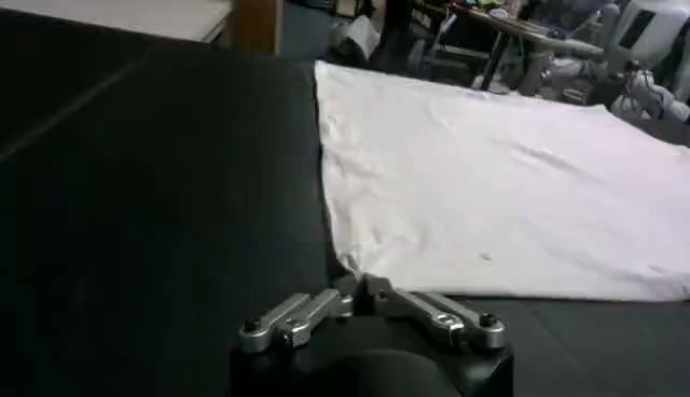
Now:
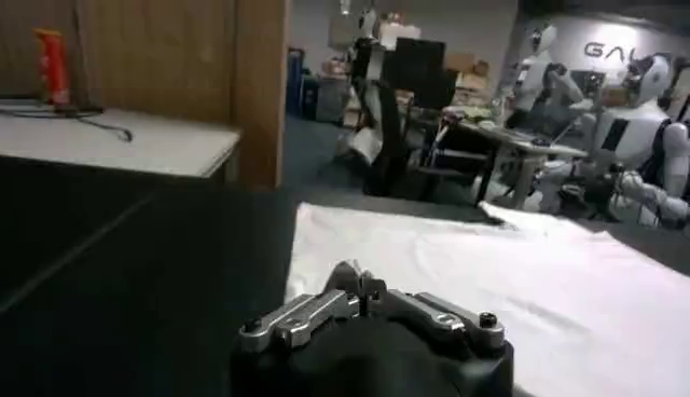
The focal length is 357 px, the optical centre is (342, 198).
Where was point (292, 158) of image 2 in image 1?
[282, 47]
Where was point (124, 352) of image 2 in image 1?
[154, 196]
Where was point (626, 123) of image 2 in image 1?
[651, 16]
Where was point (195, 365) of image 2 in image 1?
[231, 211]
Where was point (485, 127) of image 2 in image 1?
[497, 16]
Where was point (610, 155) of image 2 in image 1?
[626, 53]
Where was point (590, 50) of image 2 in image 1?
out of view
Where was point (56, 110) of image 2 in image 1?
out of view
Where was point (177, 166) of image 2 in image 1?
[169, 29]
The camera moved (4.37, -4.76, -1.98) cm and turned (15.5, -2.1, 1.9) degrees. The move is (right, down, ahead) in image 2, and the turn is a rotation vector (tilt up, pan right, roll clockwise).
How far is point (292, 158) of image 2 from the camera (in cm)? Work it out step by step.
Match in image 1: (282, 47)
Lens distortion: small
Without the rotation = (282, 47) rotated by (-15.5, 2.1, -1.9) degrees = (296, 154)
Parallax in x = 296 - 292 = 4 px, too small to triangulate
Estimated depth ≈ 414.7 cm
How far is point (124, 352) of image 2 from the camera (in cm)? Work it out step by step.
Match in image 1: (154, 196)
Lens distortion: small
Without the rotation = (154, 196) rotated by (-15.5, 2.1, -1.9) degrees = (165, 300)
Parallax in y = 300 - 352 = -52 px
Pixels from centre = 300 - 198 = 102 px
Depth = (focal length · move down - pixels from centre · move ahead) / parallax = (357 · (-4.76) - 102 · (-1.98)) / (-52) = (-1699.32 - (-201.96)) / (-52) = -1497.36 / (-52) = 28.8 cm
